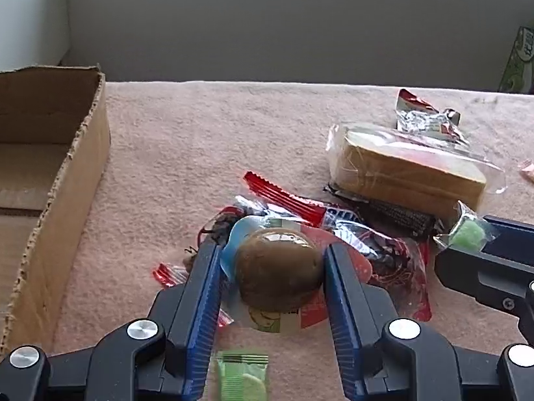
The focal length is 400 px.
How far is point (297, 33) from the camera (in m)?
0.84
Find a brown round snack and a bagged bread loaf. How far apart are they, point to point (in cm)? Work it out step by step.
Brown round snack: pixel (279, 268), depth ≈ 11.1 cm
Bagged bread loaf: pixel (376, 162), depth ≈ 24.2 cm
Difference across the image ≈ 6.8 cm
Depth difference = 24.2 - 11.1 = 13.1 cm
Straight-line distance = √(difference across the image² + depth difference²) = √(6.8² + 13.1²) = 14.8 cm
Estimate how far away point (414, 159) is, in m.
0.24
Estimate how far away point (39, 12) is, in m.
0.58
